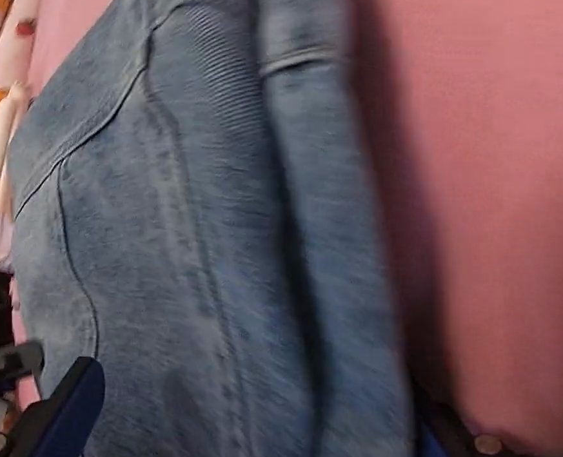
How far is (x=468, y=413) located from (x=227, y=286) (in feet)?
0.213

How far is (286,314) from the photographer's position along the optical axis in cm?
8.8

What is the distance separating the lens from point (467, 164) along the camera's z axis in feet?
0.251

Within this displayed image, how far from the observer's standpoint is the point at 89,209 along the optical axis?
0.133m

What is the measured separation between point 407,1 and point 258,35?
0.125ft

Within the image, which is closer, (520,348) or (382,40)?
(520,348)

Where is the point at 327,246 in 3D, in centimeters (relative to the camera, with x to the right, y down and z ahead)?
(1.0, 0.4, 8.5)

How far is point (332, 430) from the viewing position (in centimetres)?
8.8

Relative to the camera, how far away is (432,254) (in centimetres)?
8.5

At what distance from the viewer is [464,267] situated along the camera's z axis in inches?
3.08

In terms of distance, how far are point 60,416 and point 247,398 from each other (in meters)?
0.047

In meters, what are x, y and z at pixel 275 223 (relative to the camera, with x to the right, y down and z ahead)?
(-0.001, -0.001, 0.090)

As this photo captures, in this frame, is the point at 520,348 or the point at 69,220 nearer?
the point at 520,348

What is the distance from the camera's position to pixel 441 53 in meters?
0.078

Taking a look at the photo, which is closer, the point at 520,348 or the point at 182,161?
the point at 520,348

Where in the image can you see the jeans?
(183, 261)

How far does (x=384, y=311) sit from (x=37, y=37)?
1211 millimetres

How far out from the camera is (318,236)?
86mm
